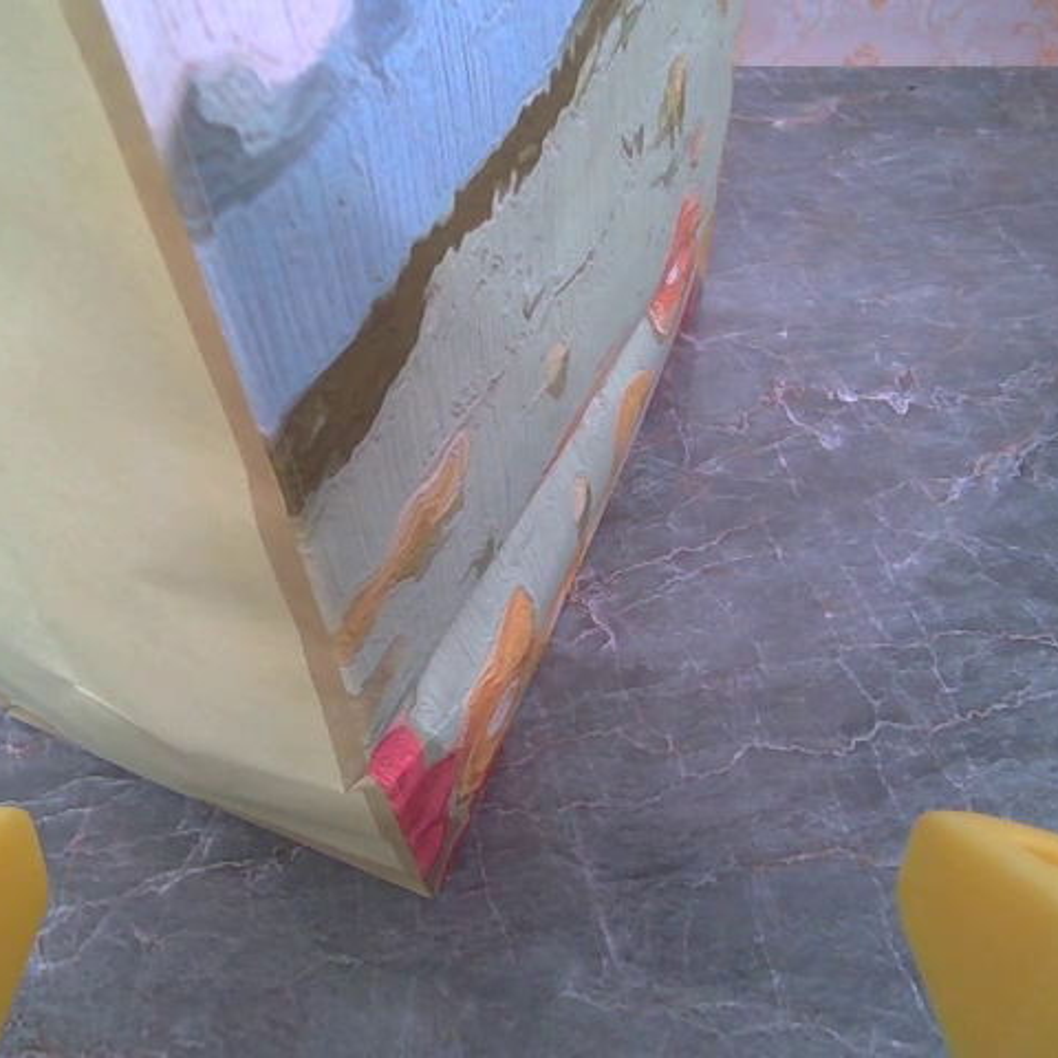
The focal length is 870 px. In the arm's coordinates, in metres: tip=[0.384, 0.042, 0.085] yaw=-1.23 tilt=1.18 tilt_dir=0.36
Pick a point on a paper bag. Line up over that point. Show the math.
Paper bag: at (206, 441)
Going straight down, the gripper lands at: (500, 1017)
Offset right in the picture ~ -0.020 m
Offset up in the picture ~ 0.020 m
Picture right, in the arm's axes = (cos(yaw), sin(yaw)) = (cos(-1.23), sin(-1.23)) = (0.334, -0.942)
Picture up, in the arm's axes = (-sin(yaw), cos(yaw)) = (0.942, 0.334)
Move = offset right * picture right + offset up * picture up = -0.020 * (0.334, -0.942) + 0.020 * (0.942, 0.334) = (0.012, 0.026) m
Goal = tip + move = (0.384, 0.042) + (0.012, 0.026) = (0.396, 0.068) m
Distance to move = sqrt(0.012**2 + 0.026**2) = 0.029 m
Lined up before moving (within 0.02 m)? 0.029 >= 0.02, so no
